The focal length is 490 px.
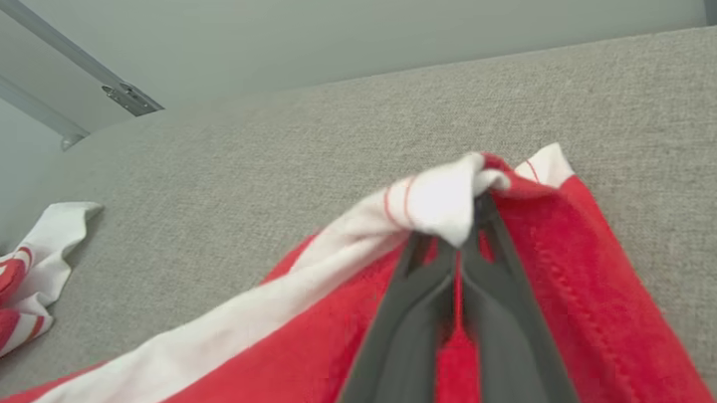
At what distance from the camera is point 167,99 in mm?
862

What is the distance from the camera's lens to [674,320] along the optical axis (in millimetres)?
100

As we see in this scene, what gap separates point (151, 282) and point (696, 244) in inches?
8.30

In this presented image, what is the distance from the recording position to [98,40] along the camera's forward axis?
0.772 meters

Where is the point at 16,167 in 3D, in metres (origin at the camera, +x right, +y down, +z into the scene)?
(-0.477, -0.050, 0.765)

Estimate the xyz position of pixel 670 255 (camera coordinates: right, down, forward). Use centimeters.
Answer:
(7.3, 1.3, 10.7)

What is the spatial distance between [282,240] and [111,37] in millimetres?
688

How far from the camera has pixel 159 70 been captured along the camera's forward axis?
30.97 inches

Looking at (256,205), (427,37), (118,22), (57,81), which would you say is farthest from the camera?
(57,81)

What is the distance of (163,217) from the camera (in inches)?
10.28

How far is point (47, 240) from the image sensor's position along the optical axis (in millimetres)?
295

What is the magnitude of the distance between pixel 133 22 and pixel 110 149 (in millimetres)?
391

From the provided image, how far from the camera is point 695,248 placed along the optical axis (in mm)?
105

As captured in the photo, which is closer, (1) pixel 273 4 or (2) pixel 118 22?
(1) pixel 273 4

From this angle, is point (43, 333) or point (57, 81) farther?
point (57, 81)

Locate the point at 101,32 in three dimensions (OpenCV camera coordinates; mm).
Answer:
(-366, -245, 749)

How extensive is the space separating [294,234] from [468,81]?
0.095m

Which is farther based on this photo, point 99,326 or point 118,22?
point 118,22

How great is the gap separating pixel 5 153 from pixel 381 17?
58.0cm

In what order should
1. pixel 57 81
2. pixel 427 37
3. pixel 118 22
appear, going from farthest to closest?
1. pixel 57 81
2. pixel 118 22
3. pixel 427 37

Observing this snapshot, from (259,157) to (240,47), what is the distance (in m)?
0.462

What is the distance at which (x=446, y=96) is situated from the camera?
20.3 cm

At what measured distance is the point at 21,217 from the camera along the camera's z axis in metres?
0.390
